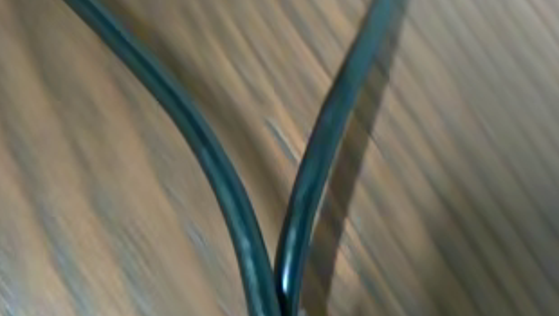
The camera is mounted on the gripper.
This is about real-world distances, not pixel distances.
### Length of the straight line joining point 323,116 and point 442,255?
Point 323,116 and point 442,255 sit about 0.035 m from each other.

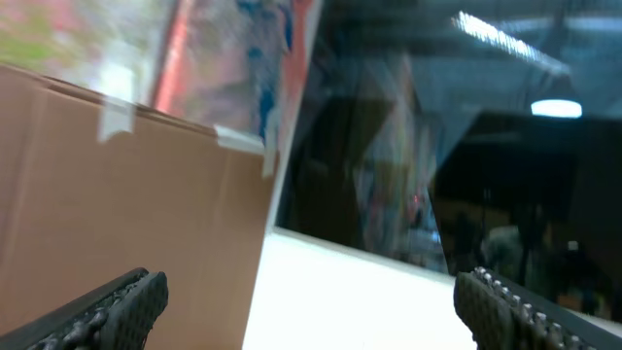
### Length of the straight line joining point 283,33 and point 42,206?
Point 283,33 and point 42,206 sit about 0.648 m from each other.

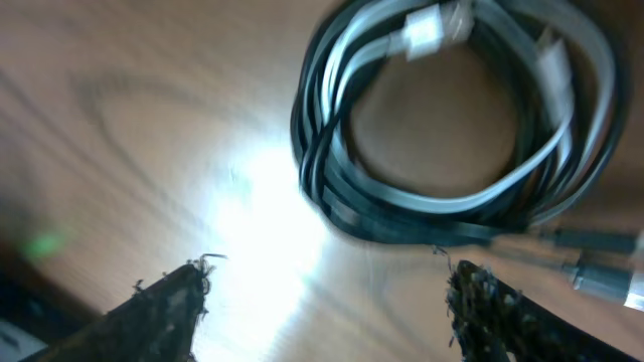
### Length of the straight line joining point 23,41 and point 378,293?
Point 23,41 and point 378,293 sit about 0.263 m from each other.

